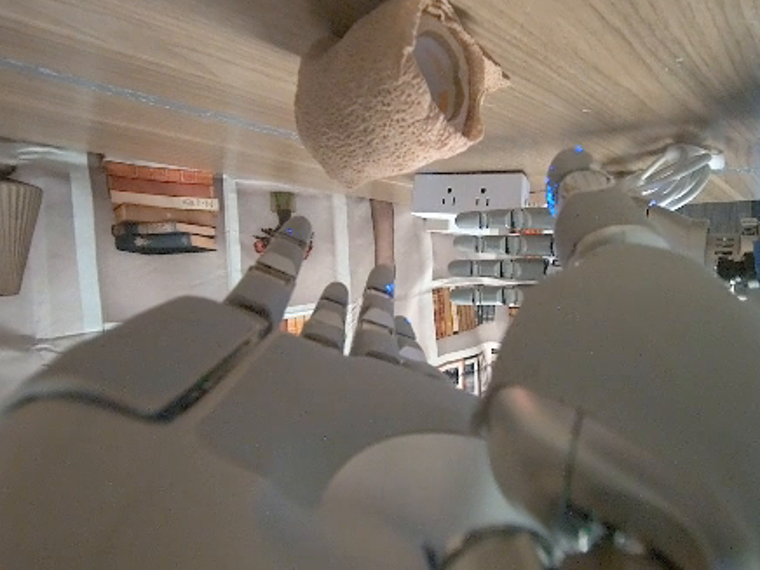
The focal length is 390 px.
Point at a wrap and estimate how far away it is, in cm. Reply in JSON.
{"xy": [386, 101], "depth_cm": 14.7}
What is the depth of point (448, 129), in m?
0.156
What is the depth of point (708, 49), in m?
0.188
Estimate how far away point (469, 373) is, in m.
0.931
